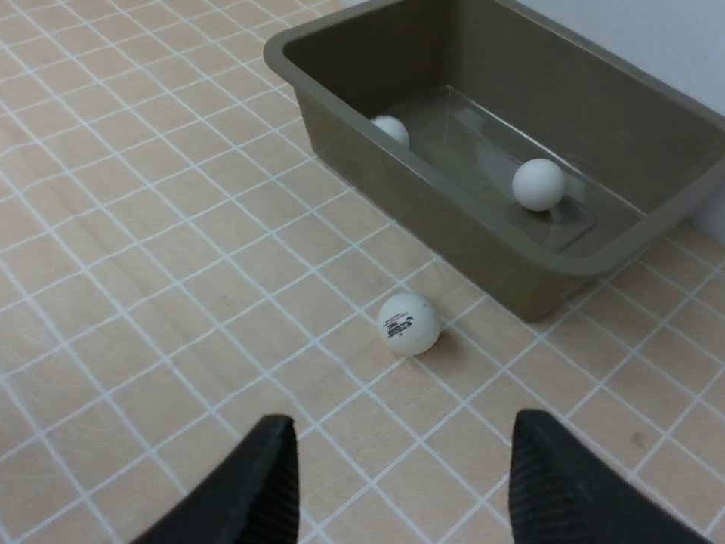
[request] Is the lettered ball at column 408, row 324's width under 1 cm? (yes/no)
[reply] no
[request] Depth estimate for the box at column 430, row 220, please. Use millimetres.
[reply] 476
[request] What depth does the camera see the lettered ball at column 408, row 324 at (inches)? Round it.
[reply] 17
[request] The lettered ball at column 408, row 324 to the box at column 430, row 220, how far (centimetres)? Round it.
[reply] 9
